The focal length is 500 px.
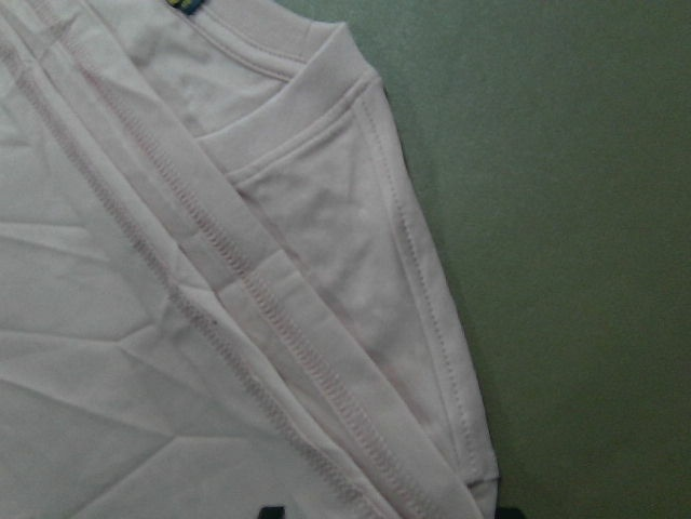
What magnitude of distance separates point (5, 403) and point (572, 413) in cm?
19.9

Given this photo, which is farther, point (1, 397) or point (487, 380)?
point (1, 397)

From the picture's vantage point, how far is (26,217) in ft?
0.62

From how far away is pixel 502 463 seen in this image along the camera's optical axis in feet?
0.49

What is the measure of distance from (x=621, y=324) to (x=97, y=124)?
190 mm

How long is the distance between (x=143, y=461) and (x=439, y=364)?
108 mm

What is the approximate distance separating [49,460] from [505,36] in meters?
0.21

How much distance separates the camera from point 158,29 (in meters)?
0.18

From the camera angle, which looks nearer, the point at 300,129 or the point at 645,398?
the point at 645,398

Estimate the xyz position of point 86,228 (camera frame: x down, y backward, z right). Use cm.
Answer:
(-1.1, -18.4, -9.6)

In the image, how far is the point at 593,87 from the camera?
151mm

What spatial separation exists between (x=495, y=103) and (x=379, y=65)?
40 millimetres

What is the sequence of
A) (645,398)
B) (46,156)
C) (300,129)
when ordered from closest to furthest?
(645,398), (300,129), (46,156)

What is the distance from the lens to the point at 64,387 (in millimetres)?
182

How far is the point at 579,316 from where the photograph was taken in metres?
0.15

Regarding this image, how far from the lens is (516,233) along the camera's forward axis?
153 mm

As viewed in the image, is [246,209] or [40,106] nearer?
[246,209]

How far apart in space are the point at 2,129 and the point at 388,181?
155 mm

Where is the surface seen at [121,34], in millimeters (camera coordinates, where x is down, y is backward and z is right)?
(-84, -187, -85)

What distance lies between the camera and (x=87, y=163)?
0.18 meters

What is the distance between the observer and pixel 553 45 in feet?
0.51

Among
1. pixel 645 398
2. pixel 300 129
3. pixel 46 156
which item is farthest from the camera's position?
pixel 46 156

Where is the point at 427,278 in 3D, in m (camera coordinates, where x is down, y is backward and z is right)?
(0.006, -0.156, 0.025)
